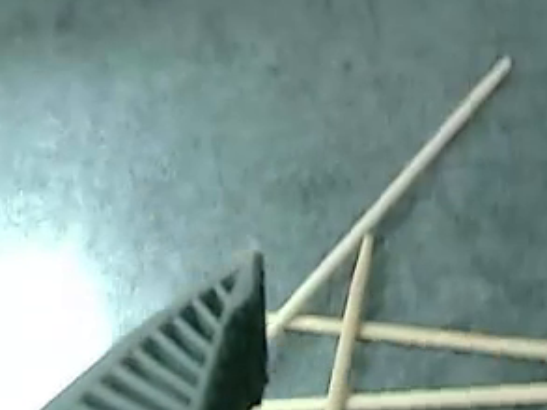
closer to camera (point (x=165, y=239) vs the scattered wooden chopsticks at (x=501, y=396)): The scattered wooden chopsticks at (x=501, y=396)
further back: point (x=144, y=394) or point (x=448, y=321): Point (x=448, y=321)
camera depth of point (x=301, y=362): 32.3 centimetres
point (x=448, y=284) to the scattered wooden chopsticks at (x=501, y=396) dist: 4.6 centimetres
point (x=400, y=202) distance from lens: 33.6 centimetres
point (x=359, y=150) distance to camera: 35.5 centimetres
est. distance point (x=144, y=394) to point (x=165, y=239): 27.9 centimetres
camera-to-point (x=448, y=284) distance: 31.2 centimetres
